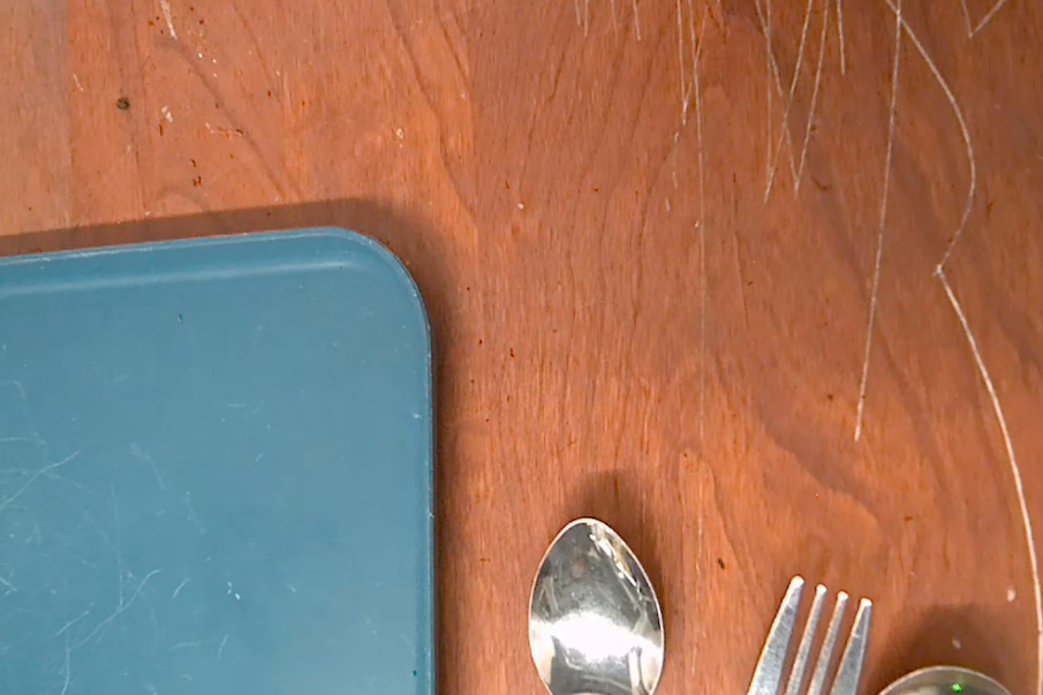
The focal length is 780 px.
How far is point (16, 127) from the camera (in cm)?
28.0
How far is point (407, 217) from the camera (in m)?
0.231
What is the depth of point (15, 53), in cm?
28.3
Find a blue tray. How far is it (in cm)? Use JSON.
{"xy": [59, 483], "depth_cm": 25.9}
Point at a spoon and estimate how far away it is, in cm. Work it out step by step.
Pixel: (597, 617)
Endpoints: (539, 673), (659, 613)
Size in the image = sqrt((659 - 539)^2 + (673 - 613)^2) = 134 px
Real size: about 3.5 cm
Depth = focal length * real size / size in the image = 780 * 3.5 / 134 = 20.4 cm
